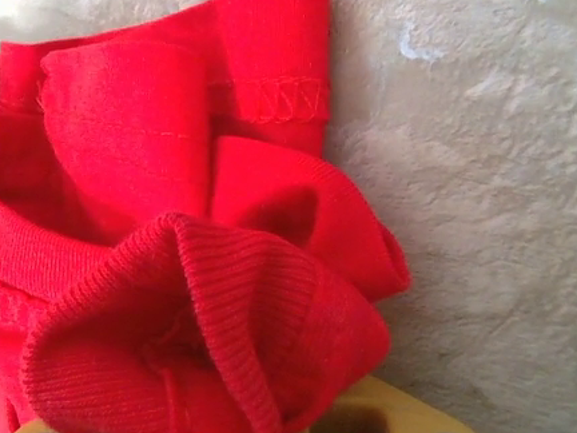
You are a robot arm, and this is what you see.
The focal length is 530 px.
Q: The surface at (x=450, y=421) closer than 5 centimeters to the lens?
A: no
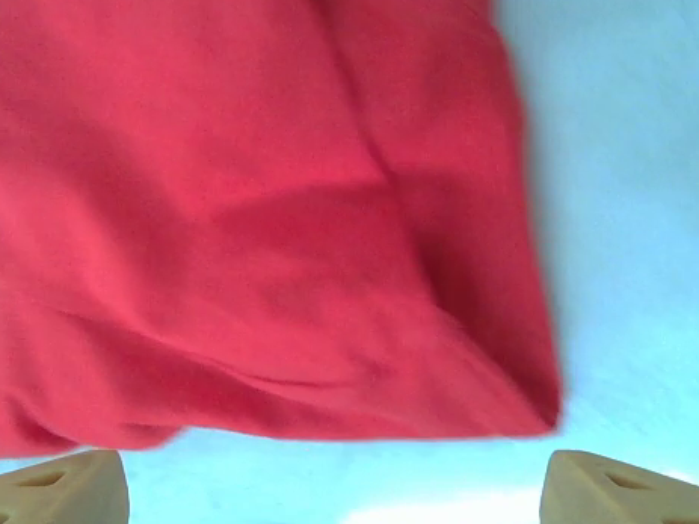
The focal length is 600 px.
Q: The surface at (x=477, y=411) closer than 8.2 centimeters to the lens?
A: no
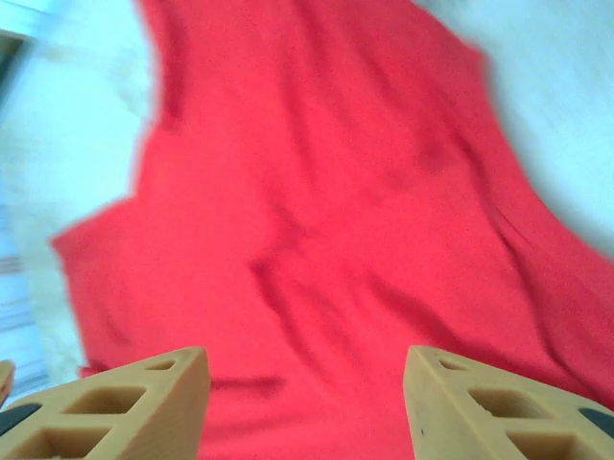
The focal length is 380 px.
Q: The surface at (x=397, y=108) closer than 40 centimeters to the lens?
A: yes
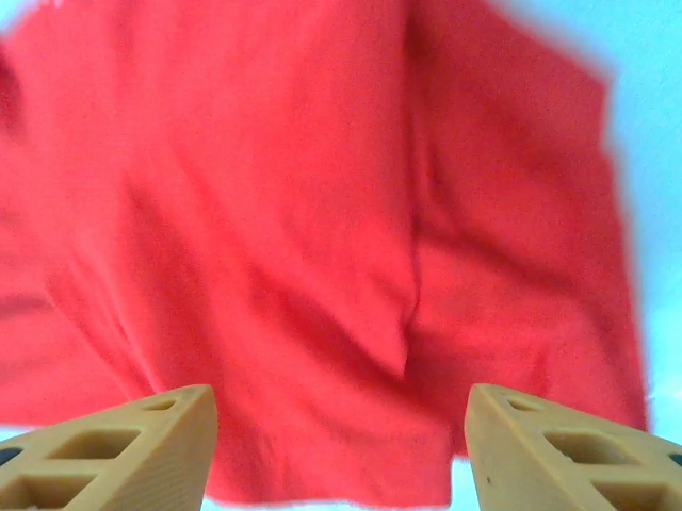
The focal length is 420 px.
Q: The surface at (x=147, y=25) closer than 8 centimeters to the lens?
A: no
